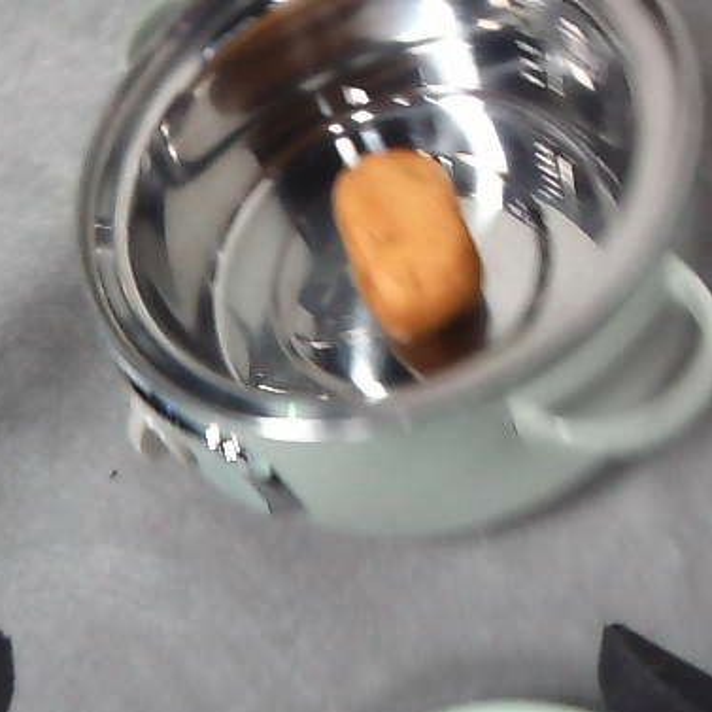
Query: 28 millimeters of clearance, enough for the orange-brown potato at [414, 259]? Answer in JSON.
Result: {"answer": false}
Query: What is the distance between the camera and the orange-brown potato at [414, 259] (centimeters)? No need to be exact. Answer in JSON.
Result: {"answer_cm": 34}
